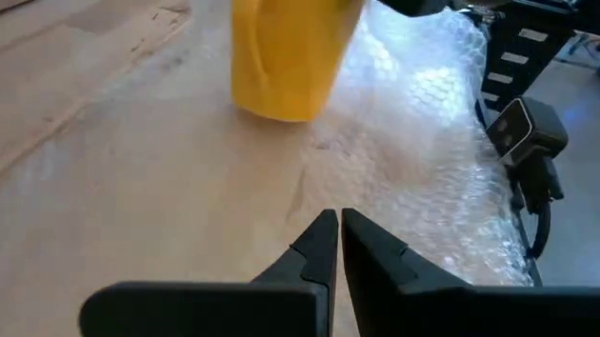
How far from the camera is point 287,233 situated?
0.183 metres

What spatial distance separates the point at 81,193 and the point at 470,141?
11.58 inches

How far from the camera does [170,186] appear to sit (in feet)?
0.634

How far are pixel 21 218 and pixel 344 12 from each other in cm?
22.0

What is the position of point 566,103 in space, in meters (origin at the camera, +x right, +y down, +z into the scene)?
(1.710, -0.419, 1.949)

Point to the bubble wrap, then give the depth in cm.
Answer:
(428, 168), 23.8 cm

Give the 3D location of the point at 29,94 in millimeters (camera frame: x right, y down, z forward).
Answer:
(-201, -55, 228)

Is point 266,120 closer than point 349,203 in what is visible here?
No

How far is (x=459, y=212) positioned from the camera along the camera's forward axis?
0.695 feet

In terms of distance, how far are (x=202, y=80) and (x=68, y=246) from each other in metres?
0.168

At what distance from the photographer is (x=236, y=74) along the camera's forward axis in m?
0.219

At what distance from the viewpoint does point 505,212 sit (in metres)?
0.214

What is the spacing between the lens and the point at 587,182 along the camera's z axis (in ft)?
4.748

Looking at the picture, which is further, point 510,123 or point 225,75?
point 225,75

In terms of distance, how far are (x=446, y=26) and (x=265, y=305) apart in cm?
52.1

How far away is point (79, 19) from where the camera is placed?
12.32 inches

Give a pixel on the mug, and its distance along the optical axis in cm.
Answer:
(284, 54), 20.1 cm

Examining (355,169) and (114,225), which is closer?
(114,225)

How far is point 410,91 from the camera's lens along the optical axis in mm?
311
